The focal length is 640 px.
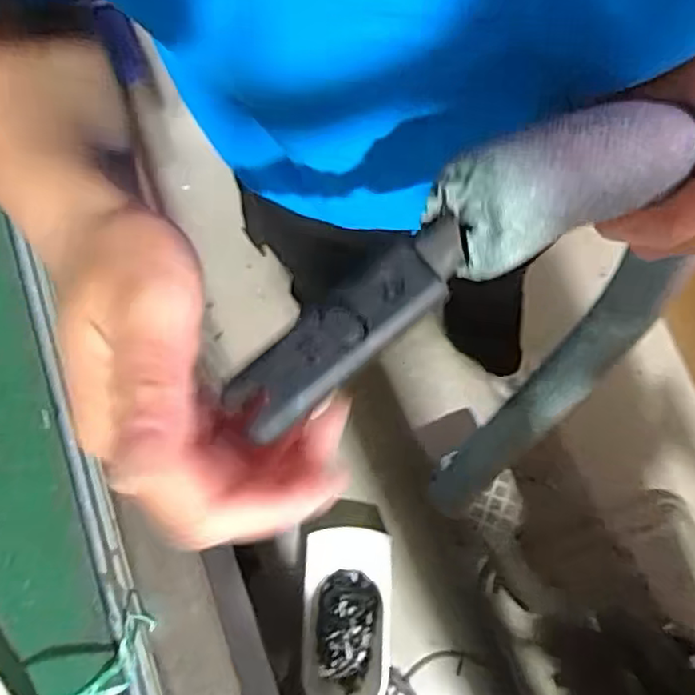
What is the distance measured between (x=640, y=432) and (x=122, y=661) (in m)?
1.103

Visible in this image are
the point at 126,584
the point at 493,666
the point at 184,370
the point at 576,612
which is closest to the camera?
the point at 184,370

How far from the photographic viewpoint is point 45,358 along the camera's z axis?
1.587 ft

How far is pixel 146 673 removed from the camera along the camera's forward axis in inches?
16.88

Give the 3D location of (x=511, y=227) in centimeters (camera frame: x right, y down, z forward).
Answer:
(5.2, -3.8, 20.0)

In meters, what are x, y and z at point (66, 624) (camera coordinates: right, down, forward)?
(-0.186, 0.183, 0.443)

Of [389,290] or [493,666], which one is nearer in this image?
[389,290]

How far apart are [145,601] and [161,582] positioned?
0.015 meters

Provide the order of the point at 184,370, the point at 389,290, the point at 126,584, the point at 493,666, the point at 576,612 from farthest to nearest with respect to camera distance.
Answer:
the point at 493,666 > the point at 576,612 > the point at 126,584 > the point at 389,290 > the point at 184,370

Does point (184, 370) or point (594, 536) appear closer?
point (184, 370)

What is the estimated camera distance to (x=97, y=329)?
0.604 feet

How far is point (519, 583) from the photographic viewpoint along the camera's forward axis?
3.694 ft

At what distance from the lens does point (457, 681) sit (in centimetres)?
118.5

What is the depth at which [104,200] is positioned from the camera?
221mm

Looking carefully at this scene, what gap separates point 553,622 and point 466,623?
20.2 cm

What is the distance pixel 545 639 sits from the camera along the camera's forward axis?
42.61 inches

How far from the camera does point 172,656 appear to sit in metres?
0.426

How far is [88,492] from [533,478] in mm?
929

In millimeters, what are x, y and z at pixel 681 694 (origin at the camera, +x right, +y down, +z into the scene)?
(516, 533, 993)

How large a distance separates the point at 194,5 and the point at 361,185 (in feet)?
0.422

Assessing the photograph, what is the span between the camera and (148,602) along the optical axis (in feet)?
1.414

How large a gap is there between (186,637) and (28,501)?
5.79 inches
